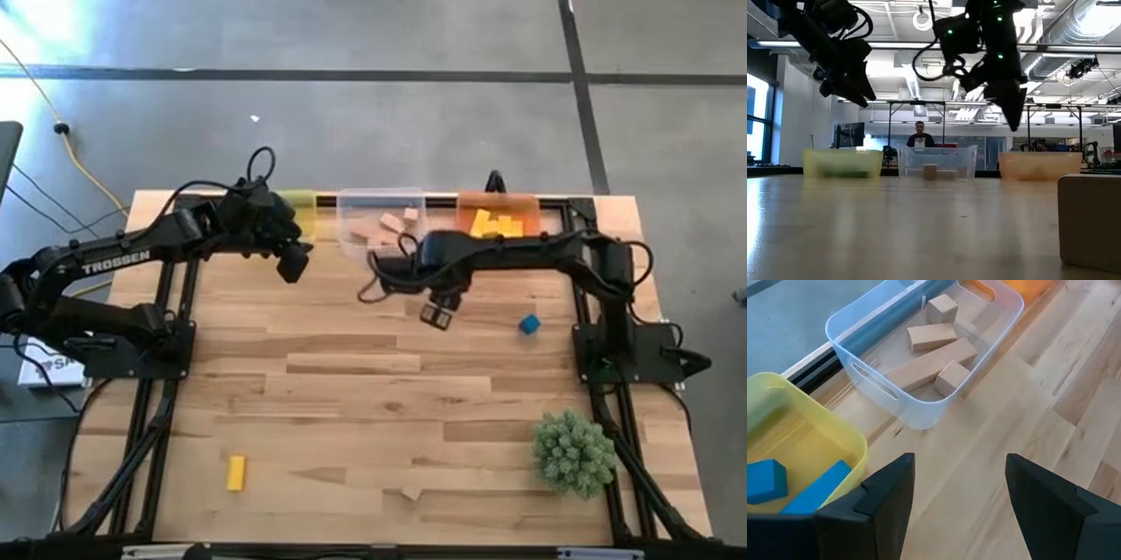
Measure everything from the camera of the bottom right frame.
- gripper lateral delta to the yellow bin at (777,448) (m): left 0.178
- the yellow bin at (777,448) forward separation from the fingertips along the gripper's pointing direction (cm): 13.3
